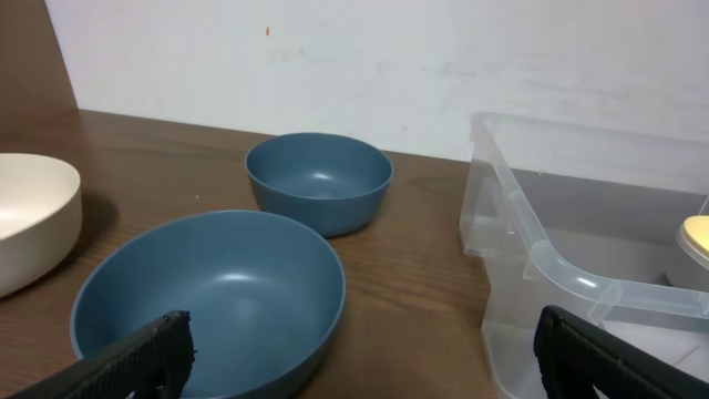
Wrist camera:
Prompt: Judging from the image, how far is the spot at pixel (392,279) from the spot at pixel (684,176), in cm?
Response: 35.2 cm

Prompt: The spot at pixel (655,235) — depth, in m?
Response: 0.436 m

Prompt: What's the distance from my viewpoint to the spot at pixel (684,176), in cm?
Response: 40.0 cm

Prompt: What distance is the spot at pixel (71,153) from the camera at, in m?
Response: 0.489 m

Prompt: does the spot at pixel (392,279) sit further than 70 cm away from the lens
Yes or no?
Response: No

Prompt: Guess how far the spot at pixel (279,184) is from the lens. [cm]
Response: 45.1 cm

